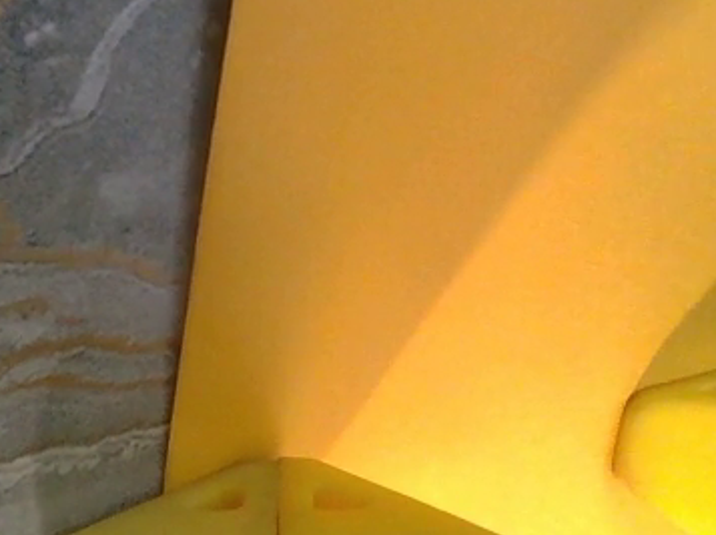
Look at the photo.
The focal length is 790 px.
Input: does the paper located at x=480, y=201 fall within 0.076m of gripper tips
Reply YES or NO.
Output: YES
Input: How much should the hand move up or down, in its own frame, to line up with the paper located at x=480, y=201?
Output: up 0.030m
